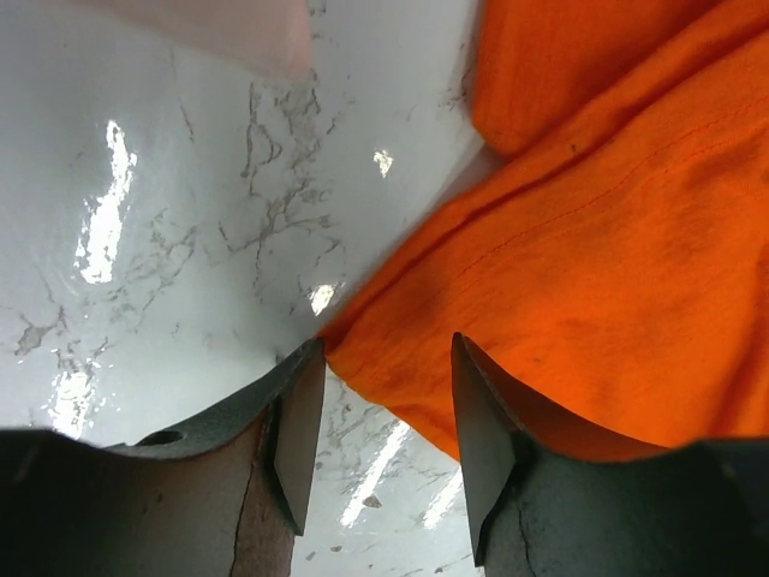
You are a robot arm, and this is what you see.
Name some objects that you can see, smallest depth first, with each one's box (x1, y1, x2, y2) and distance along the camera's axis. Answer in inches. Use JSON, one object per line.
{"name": "pale pink object", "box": [70, 0, 311, 78], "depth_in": 4.1}
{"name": "orange cloth", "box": [322, 0, 769, 457], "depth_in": 6.2}

